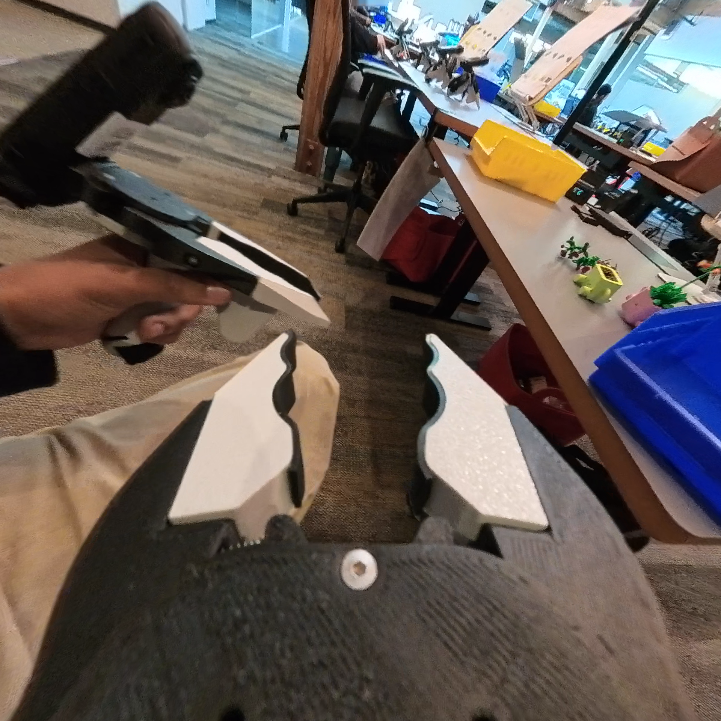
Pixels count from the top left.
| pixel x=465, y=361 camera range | 140 cm |
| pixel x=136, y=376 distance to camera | 90 cm |
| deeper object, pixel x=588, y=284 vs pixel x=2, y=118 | pixel x=2, y=118 |
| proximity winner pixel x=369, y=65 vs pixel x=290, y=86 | pixel x=369, y=65 |
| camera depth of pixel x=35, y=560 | 20 cm |
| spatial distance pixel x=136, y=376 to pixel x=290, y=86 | 449 cm |
